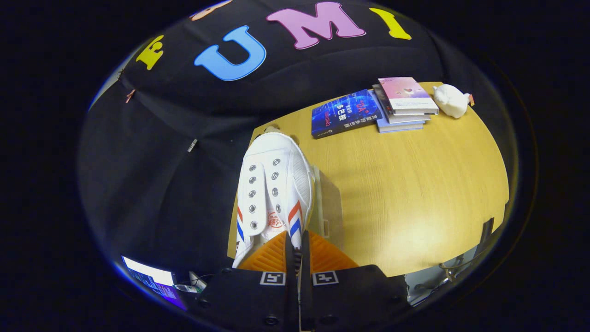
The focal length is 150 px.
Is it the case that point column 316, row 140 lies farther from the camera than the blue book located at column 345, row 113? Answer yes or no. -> yes
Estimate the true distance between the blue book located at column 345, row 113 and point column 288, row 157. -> approximately 438 millimeters
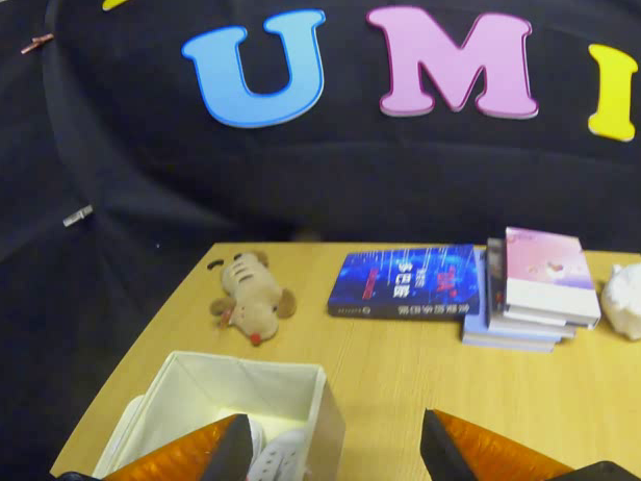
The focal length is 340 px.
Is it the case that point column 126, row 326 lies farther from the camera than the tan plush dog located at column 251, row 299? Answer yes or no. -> yes
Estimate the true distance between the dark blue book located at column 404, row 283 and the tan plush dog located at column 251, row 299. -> approximately 289 millimeters
